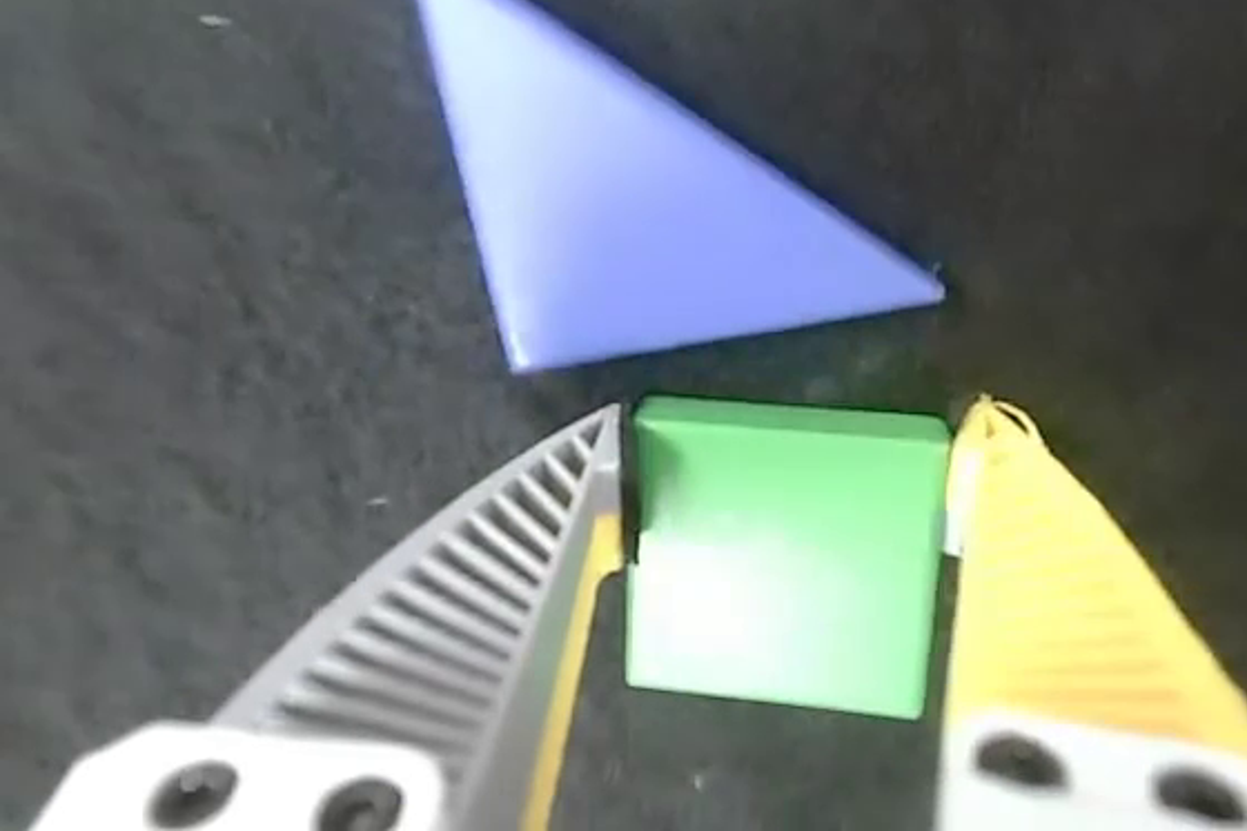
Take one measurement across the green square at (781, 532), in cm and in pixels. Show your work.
Actual size: about 3.4 cm
Opposite edges: (768, 702), (791, 406)
Apparent size = sqrt((791 - 768)^2 + (702 - 406)^2) = 297 px
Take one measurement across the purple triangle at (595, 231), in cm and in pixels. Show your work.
Actual size: about 3.4 cm
Opposite edges: (510, 360), (680, 105)
Apparent size = sqrt((680 - 510)^2 + (360 - 105)^2) = 306 px
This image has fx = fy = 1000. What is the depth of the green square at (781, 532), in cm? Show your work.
Distance from the camera = focal length * actual size / apparent size = 1000 * 3.4 / 297 = 11.4 cm
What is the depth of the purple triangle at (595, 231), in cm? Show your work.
Distance from the camera = focal length * actual size / apparent size = 1000 * 3.4 / 306 = 11.1 cm
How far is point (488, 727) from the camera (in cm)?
8.0
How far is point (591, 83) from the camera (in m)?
0.103
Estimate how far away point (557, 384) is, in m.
0.116
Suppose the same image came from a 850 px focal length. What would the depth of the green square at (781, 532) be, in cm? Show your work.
Distance from the camera = focal length * actual size / apparent size = 850 * 3.4 / 297 = 9.7 cm
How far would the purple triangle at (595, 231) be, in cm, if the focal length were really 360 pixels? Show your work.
Distance from the camera = focal length * actual size / apparent size = 360 * 3.4 / 306 = 4.0 cm
